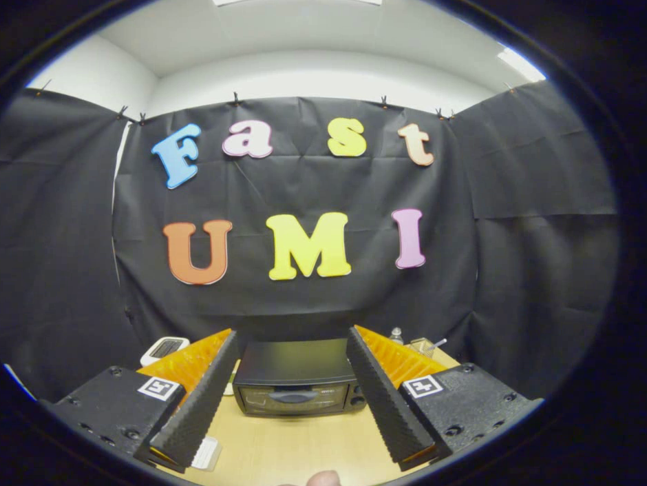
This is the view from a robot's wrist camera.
Work out whether the small bottle at (396, 335) or point (402, 243) is the more distant one.
point (402, 243)
What's the camera's distance to the toaster oven at (296, 386)?
about 401 mm
Which of point (288, 225) and point (456, 140) is at the greater distance from the camera?
point (456, 140)
Check if point (409, 123) is closer to camera than point (227, 294).
no
How far off is point (215, 98) from whoever took this picture?
about 894 mm
In this picture, how far from the camera is point (389, 394)?
about 69 mm
What distance is there between the small bottle at (396, 335) and the toaster oven at (296, 386)?
about 382 mm
